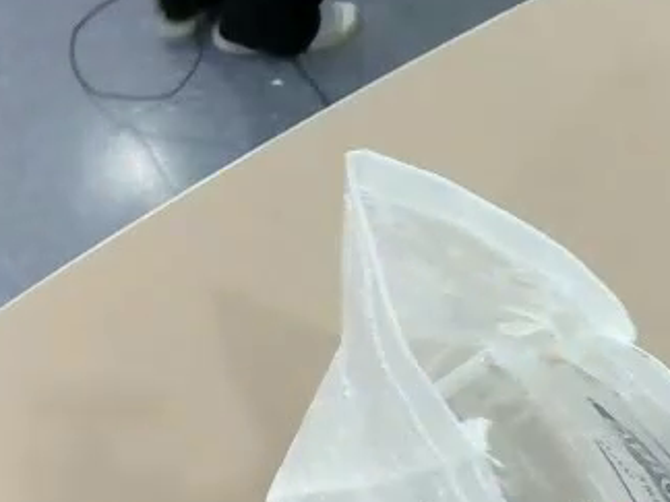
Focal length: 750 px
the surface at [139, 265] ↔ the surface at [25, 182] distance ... 94.8 centimetres.
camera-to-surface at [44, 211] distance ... 126.8 centimetres.
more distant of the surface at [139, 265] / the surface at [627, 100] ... The surface at [627, 100].
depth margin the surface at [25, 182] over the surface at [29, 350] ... 84.3 centimetres.
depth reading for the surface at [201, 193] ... 45.9 centimetres.
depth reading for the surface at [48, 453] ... 42.2 centimetres.
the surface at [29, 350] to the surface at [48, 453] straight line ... 6.4 centimetres.
